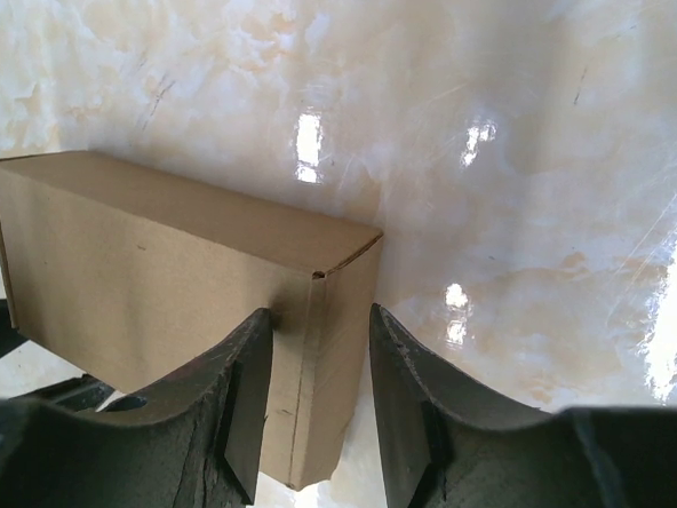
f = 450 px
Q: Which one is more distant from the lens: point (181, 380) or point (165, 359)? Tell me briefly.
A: Point (165, 359) is further away.
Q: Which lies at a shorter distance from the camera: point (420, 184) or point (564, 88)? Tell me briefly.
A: Point (564, 88), it seems.
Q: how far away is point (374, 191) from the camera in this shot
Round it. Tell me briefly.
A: It's 7 inches away.
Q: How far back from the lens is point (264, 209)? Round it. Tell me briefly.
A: Somewhere near 7 inches.
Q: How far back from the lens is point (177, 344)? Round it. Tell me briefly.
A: The camera is 7 inches from point (177, 344).
